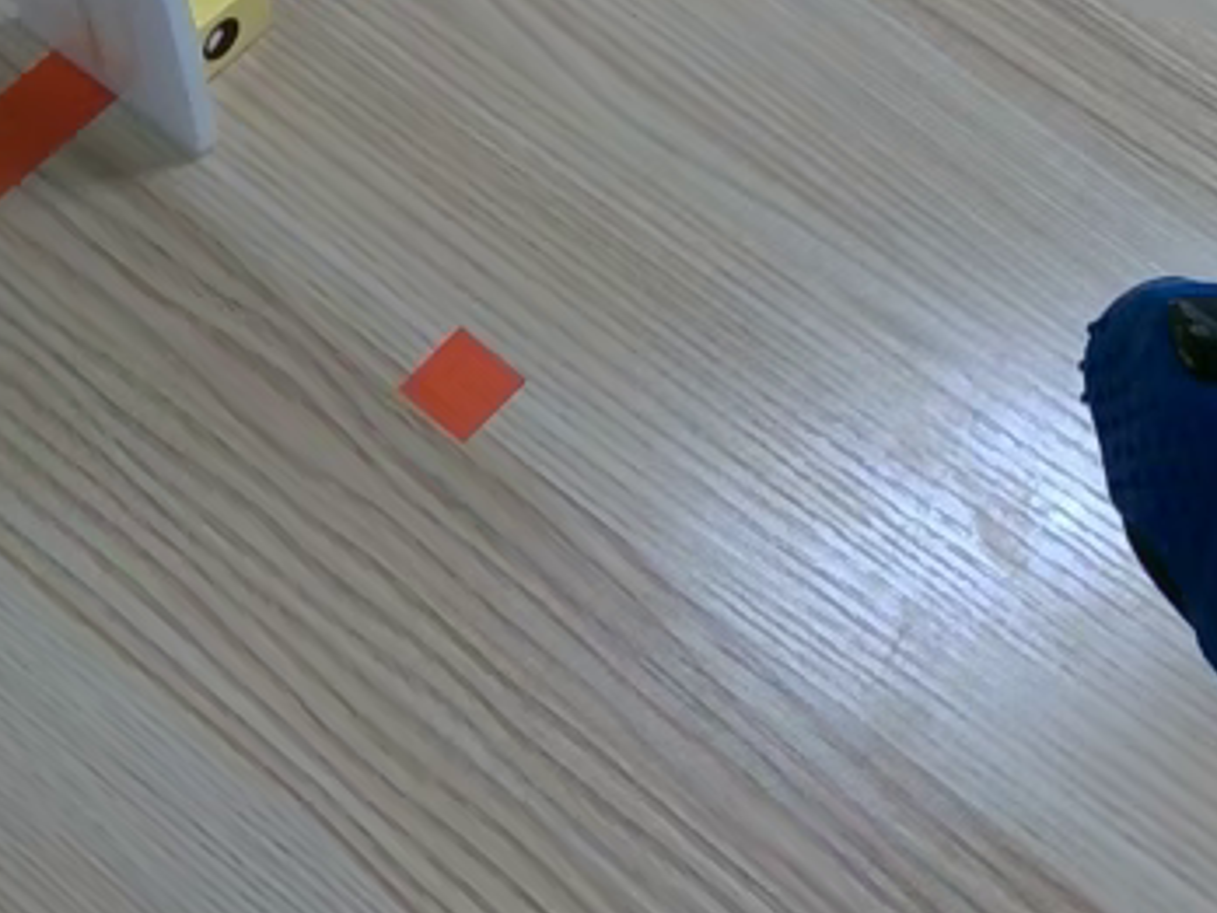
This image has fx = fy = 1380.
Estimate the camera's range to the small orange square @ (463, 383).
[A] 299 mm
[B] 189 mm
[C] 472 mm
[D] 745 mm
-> A
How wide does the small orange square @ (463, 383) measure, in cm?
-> 1.9 cm.
